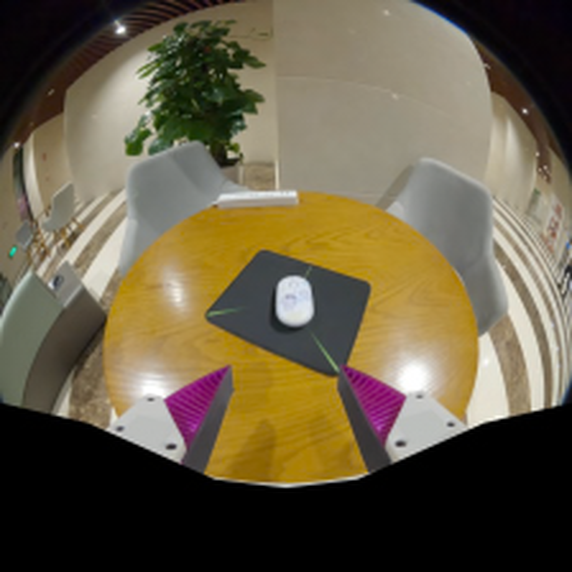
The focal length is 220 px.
[request] Would `dist(the potted plant located at <215, 100>) < dist(the white mouse located at <294, 302>)` evaluate to true, with dist measured from the camera? Return JSON.
[reply] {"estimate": "no"}
[request] If the picture loses rows of pixels from its top, does the potted plant located at <215, 100> outlast the white mouse located at <294, 302>? Return JSON.
[reply] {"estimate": "no"}
